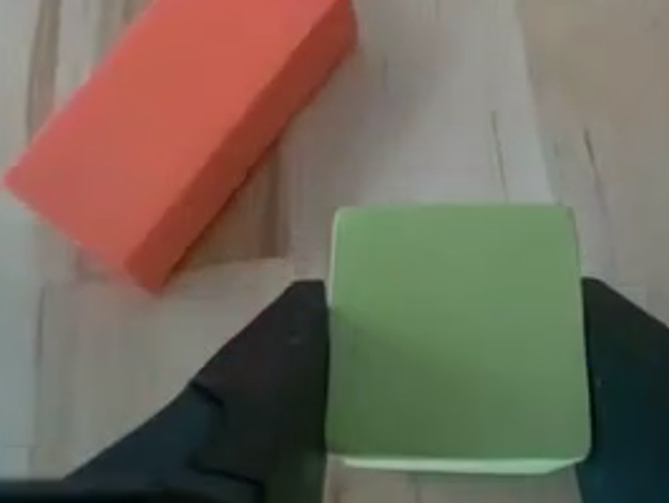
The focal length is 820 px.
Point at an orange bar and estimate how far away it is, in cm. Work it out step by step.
Position in the image: (132, 167)
Endpoints: (118, 41), (261, 155)
Span in pixels = √((261 - 118)² + (155 - 41)²) = 183 px
Physical span ≈ 3.2 cm
Depth = focal length × physical span / span in pixels = 820 × 3.2 / 183 = 14.3 cm
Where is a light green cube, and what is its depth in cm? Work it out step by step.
Position in the image: (456, 280)
Endpoints: (458, 207), (458, 471)
Span in pixels = 471 - 207 = 264 px
Physical span ≈ 3.1 cm
Depth = focal length × physical span / span in pixels = 820 × 3.1 / 264 = 9.6 cm
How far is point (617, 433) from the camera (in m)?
0.081
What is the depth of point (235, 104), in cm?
13.4
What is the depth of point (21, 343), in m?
0.138
